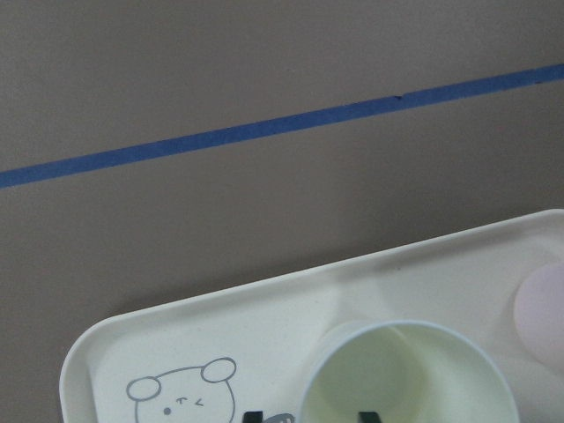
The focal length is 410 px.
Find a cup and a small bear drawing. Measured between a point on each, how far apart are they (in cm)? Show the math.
Cup: at (406, 370), depth ≈ 22.5 cm
Small bear drawing: at (187, 394), depth ≈ 22.2 cm
Gap in the image plane ≈ 12.0 cm
Depth gap = 22.5 − 22.2 = 0.3 cm
Total distance = √(gap in the image plane² + depth gap²) = √(12.0² + 0.3²) = 12.0 cm
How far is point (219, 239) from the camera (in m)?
0.235
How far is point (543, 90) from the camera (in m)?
0.247
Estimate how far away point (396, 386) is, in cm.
22.4
